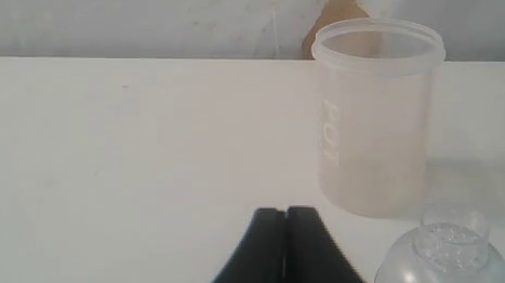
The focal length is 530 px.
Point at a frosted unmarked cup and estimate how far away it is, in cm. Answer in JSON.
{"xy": [377, 64], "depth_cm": 35.2}
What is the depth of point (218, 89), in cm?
63.6
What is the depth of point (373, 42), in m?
0.417
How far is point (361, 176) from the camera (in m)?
0.401
